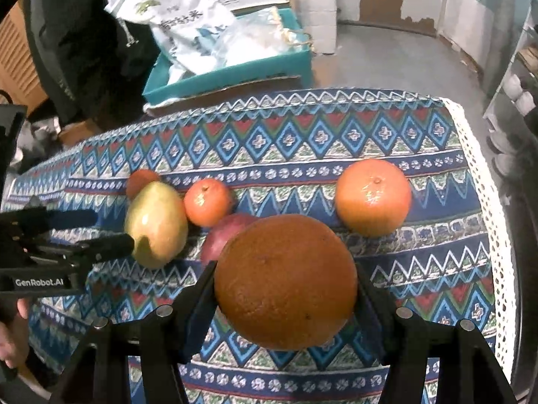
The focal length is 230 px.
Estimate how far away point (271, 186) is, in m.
0.238
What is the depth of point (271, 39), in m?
0.367
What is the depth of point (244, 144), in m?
0.256
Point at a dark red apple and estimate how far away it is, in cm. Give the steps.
Pixel: (231, 224)
Edges: (200, 257), (245, 213)
Span in the image = sqrt((245 - 200)^2 + (257 - 213)^2) = 63 px
Physical span ≈ 4.9 cm
Depth = focal length * physical span / span in the image = 230 * 4.9 / 63 = 17.9 cm
